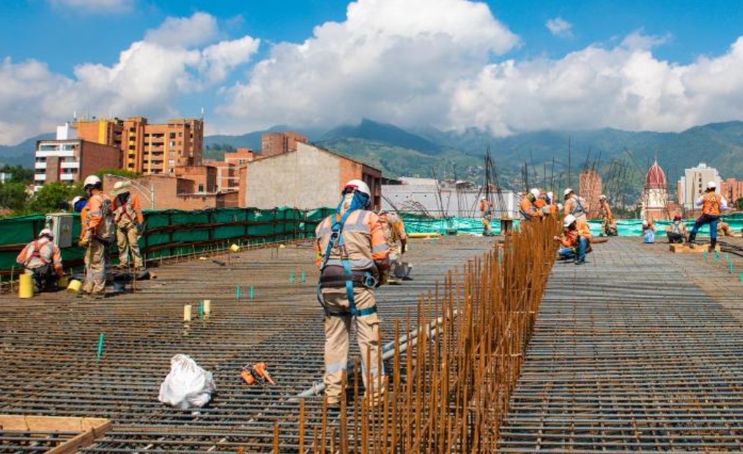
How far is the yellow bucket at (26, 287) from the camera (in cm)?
900.0
